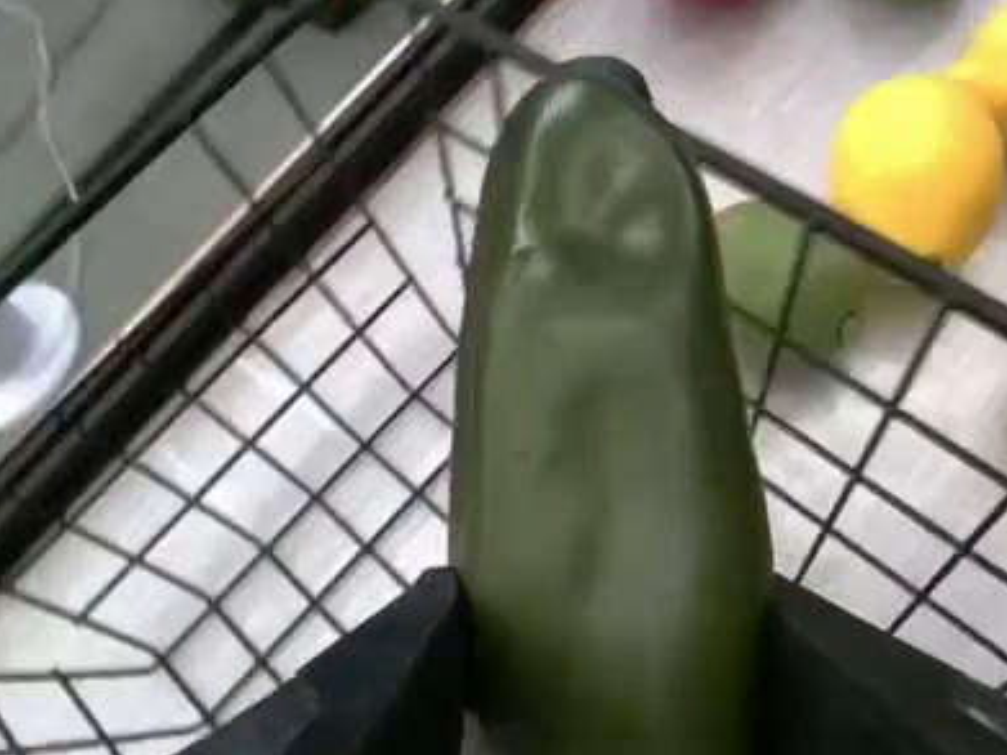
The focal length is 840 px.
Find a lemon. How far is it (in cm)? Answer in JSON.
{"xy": [918, 155], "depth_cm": 24.4}
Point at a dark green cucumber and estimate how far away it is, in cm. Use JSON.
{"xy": [609, 508], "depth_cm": 9.0}
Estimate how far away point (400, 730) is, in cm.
7.1
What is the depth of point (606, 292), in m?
0.095
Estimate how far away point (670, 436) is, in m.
0.090
